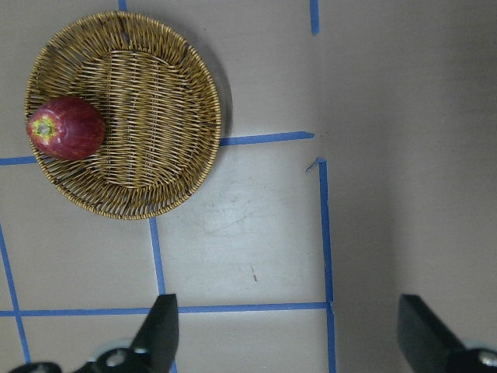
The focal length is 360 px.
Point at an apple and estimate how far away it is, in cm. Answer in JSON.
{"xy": [66, 128], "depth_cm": 40.6}
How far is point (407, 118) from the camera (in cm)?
44.4
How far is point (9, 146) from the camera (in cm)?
50.4
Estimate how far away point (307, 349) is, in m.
0.51
